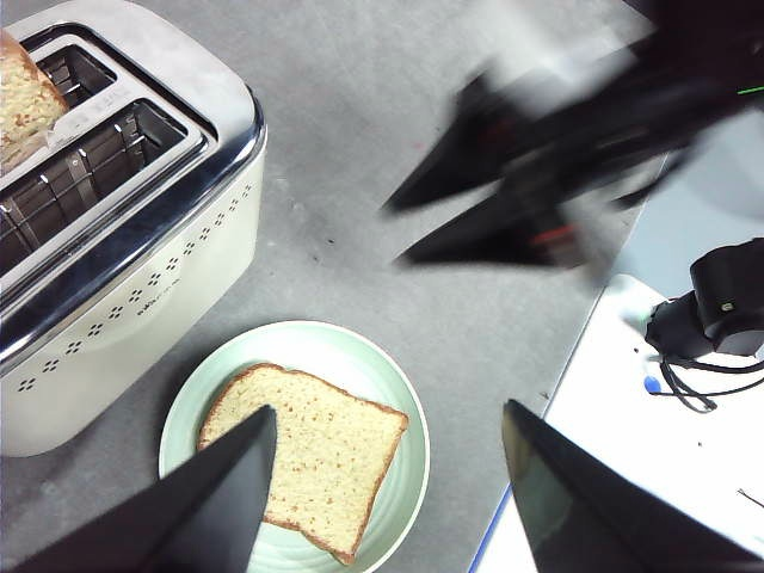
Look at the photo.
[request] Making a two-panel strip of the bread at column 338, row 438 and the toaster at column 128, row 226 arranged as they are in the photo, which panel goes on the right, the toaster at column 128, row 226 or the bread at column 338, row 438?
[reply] the bread
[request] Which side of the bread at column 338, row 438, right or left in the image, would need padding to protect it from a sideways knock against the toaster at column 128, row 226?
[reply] left
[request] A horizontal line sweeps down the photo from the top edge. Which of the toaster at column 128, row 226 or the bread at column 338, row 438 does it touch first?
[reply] the toaster
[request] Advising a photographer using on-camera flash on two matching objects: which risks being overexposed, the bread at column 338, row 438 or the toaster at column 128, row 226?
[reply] the toaster
